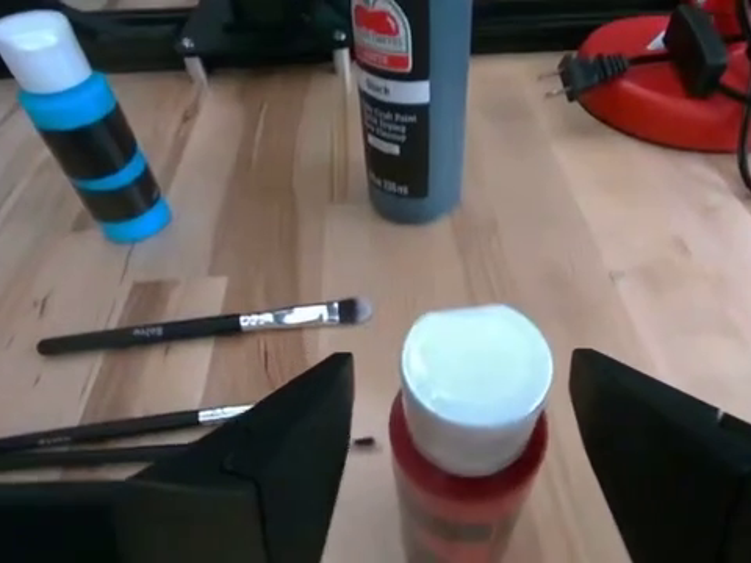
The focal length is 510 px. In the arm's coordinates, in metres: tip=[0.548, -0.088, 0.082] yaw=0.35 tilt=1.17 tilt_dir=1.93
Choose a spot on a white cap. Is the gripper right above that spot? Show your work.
White cap: pixel (473, 410)
Where the gripper would land: (472, 367)
Offset right in the picture ≈ -0.002 m
Offset up in the picture ≈ -0.021 m
Picture right, in the arm's axes = (cos(yaw), sin(yaw)) = (cos(0.35), sin(0.35)) = (0.939, 0.343)
Picture up, in the arm's axes = (-sin(yaw), cos(yaw)) = (-0.343, 0.939)
Move = offset right * picture right + offset up * picture up = -0.002 * (0.939, 0.343) + (-0.021) * (-0.343, 0.939) = (0.005, -0.020) m
Target = tip + move = (0.548, -0.088) + (0.005, -0.020) = (0.553, -0.108) m
Distance to move = sqrt(0.005^2 + (-0.020)^2) = 0.021 m
Lined up (within 0.02 m)? 0.021 >= 0.02, so no
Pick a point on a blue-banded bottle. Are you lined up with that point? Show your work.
Blue-banded bottle: pixel (82, 133)
Where the gripper would land: (472, 367)
Offset right in the picture ≈ -0.156 m
Offset up in the picture ≈ 0.130 m
Picture right, in the arm's axes = (cos(yaw), sin(yaw)) = (cos(0.35), sin(0.35)) = (0.939, 0.343)
Picture up, in the arm's axes = (-sin(yaw), cos(yaw)) = (-0.343, 0.939)
Move = offset right * picture right + offset up * picture up = -0.156 * (0.939, 0.343) + 0.130 * (-0.343, 0.939) = (-0.191, 0.069) m
Target = tip + move = (0.548, -0.088) + (-0.191, 0.069) = (0.357, -0.019) m
Distance to move = sqrt((-0.191)^2 + 0.069^2) = 0.203 m
Lined up (within 0.02 m)? 0.203 >= 0.02, so no
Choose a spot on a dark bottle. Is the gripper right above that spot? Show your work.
Dark bottle: pixel (413, 110)
Where the gripper would land: (472, 367)
Offset right in the picture ≈ -0.016 m
Offset up in the picture ≈ 0.138 m
Picture right, in the arm's axes = (cos(yaw), sin(yaw)) = (cos(0.35), sin(0.35)) = (0.939, 0.343)
Picture up, in the arm's axes = (-sin(yaw), cos(yaw)) = (-0.343, 0.939)
Move = offset right * picture right + offset up * picture up = -0.016 * (0.939, 0.343) + 0.138 * (-0.343, 0.939) = (-0.062, 0.124) m
Target = tip + move = (0.548, -0.088) + (-0.062, 0.124) = (0.486, 0.036) m
Distance to move = sqrt((-0.062)^2 + 0.124^2) = 0.139 m
Lined up (within 0.02 m)? 0.139 >= 0.02, so no
